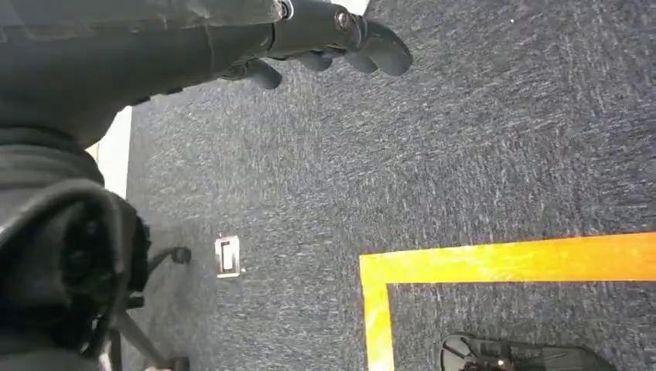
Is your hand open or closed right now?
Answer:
Your hand looks open, with its fingers extended and nothing held in them.
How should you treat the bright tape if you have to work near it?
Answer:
Avoid catching or scraping its edges, so that it stays flat and doesn't peel up.
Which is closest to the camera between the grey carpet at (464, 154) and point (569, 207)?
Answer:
Point (569, 207).
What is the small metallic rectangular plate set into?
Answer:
The carpeted floor
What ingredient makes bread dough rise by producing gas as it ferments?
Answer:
Yeast
